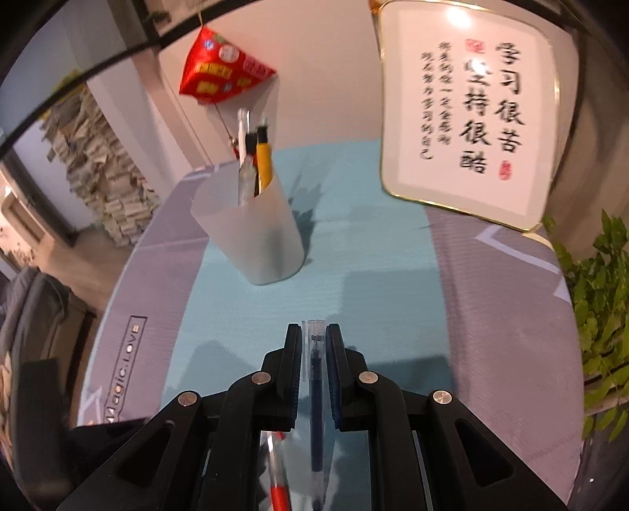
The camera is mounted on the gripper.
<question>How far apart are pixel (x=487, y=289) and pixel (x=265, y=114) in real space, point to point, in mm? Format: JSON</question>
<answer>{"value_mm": 585}</answer>
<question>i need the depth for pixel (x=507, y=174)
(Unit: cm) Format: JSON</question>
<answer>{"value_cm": 16.9}</answer>
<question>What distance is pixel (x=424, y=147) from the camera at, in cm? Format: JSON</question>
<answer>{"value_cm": 20.5}</answer>
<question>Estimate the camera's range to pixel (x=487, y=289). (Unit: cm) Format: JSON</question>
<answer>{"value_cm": 17.0}</answer>
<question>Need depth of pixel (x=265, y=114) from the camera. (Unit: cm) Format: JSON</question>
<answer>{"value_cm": 50.4}</answer>
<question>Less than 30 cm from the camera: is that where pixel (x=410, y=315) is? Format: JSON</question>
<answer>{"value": true}</answer>
